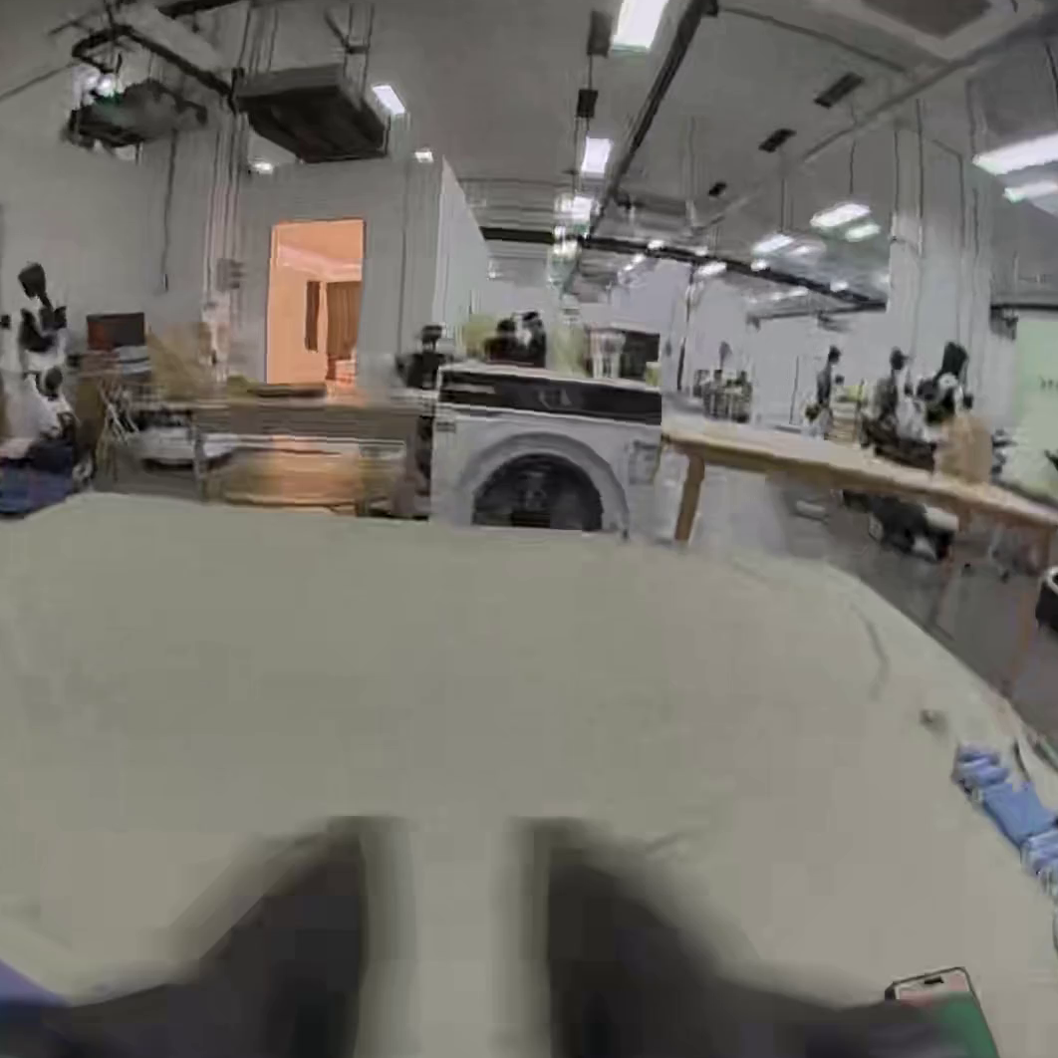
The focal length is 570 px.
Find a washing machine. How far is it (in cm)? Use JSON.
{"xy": [530, 446], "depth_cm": 139.0}
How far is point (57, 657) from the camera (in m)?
0.518
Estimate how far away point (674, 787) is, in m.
0.427
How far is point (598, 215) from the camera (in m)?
6.684
